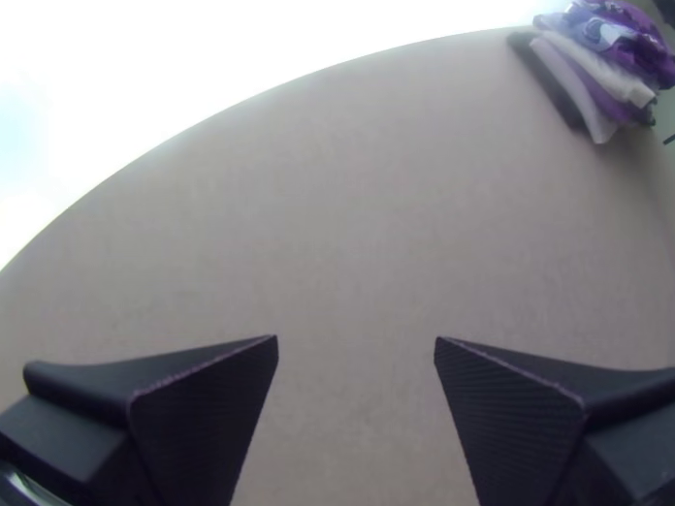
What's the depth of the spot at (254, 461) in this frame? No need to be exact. About 23 cm
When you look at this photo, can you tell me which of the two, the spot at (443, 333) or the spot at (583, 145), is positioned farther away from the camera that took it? The spot at (583, 145)
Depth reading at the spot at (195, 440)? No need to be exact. About 6 cm
